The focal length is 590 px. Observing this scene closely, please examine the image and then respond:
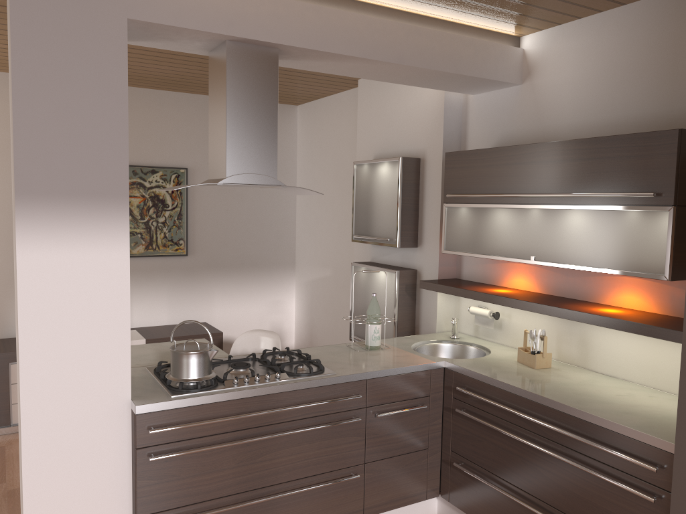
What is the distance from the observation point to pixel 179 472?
8.16 ft

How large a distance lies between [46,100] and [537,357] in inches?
98.8

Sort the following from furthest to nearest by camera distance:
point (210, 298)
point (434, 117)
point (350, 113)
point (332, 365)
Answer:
point (210, 298)
point (350, 113)
point (434, 117)
point (332, 365)

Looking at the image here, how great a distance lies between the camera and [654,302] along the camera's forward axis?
108 inches

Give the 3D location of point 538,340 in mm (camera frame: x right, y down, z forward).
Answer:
(1014, 436, 3083)

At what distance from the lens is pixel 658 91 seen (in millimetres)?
2693

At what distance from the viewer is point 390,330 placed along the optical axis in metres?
4.05

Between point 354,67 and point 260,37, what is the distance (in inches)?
24.5

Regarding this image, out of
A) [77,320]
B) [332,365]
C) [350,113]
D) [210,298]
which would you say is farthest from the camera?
[210,298]

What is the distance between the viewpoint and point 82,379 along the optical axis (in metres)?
2.34

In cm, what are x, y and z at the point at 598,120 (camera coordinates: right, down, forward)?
(128, -68, 296)

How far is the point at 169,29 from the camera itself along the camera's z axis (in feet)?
8.04

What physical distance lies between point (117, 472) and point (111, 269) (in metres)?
0.84

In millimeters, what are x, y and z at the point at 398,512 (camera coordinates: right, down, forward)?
(298, 1377, 3200)

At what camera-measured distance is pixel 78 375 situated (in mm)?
2331

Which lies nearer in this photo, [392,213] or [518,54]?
[518,54]

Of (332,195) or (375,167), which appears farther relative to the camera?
(332,195)

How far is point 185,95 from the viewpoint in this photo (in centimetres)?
534

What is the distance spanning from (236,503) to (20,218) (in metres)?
1.49

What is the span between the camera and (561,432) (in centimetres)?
248

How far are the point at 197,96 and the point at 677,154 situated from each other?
165 inches

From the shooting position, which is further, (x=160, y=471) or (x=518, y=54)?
(x=518, y=54)

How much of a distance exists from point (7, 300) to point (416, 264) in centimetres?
329
